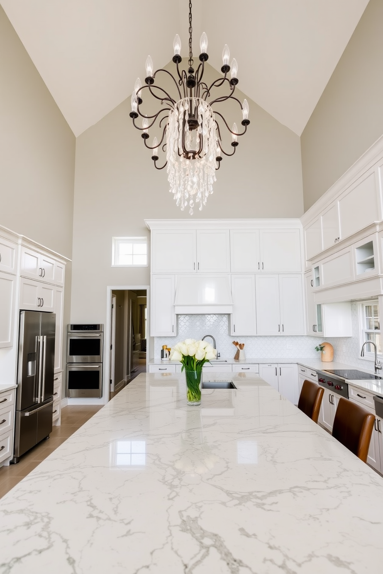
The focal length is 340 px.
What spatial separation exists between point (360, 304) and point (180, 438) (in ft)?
12.2

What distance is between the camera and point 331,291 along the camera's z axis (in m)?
4.44

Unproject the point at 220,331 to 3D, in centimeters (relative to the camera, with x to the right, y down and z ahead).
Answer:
(48, 76, 576)

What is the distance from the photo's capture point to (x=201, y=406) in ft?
7.02

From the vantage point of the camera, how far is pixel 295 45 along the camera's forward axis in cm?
475

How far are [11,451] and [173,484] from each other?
10.5 ft

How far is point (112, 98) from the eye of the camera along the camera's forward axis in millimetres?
6344

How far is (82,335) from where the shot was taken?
612cm

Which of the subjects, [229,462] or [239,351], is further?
[239,351]

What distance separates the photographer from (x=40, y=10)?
4359mm

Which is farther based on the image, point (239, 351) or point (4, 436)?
point (239, 351)

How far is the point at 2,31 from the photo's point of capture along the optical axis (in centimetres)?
415

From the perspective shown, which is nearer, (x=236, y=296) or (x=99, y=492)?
(x=99, y=492)

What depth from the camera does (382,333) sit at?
3014mm

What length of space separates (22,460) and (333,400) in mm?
3415

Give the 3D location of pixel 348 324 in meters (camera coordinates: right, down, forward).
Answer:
(2.16, 0.52, 4.71)

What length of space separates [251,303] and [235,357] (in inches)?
35.3

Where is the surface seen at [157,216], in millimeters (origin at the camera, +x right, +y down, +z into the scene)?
(-632, -1311, 6320)

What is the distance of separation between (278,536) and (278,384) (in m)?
4.42

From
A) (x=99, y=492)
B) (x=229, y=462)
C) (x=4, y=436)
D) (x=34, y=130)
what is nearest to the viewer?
(x=99, y=492)

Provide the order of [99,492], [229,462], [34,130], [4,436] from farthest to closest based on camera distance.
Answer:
1. [34,130]
2. [4,436]
3. [229,462]
4. [99,492]

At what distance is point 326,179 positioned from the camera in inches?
205

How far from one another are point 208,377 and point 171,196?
4.03m
